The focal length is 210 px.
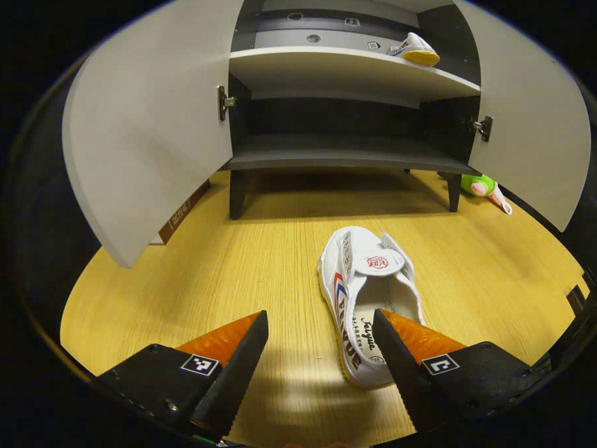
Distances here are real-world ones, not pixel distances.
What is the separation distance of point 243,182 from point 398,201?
321mm

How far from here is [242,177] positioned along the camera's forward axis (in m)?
0.33

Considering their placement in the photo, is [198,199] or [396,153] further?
[198,199]

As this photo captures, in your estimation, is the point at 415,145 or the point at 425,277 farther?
the point at 415,145

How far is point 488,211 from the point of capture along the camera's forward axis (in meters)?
0.37

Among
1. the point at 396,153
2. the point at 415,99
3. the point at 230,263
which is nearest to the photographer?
the point at 230,263

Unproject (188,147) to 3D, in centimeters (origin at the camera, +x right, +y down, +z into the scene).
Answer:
(-11.0, -8.4, 17.3)

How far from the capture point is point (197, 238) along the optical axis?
335 mm

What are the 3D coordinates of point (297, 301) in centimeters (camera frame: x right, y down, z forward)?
(-0.4, 10.3, 23.1)

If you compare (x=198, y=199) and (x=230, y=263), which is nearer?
(x=230, y=263)

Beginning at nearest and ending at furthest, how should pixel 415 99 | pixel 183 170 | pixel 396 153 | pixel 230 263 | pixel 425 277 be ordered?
pixel 183 170, pixel 425 277, pixel 230 263, pixel 396 153, pixel 415 99

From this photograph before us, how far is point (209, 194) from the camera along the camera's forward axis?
1.532ft

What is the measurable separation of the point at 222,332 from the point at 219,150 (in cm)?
23.9

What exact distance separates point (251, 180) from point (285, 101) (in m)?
0.25

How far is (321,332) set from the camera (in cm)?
19.5

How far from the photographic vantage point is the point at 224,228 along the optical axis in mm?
354

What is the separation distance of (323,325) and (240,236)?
0.679 ft

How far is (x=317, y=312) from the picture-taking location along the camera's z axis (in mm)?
218

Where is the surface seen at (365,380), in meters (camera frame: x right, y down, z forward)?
(0.046, 0.139, 0.114)

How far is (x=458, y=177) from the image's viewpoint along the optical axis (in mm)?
323

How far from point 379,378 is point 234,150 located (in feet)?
1.30

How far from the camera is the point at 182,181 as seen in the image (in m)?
0.17

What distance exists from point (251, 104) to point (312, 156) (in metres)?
0.30
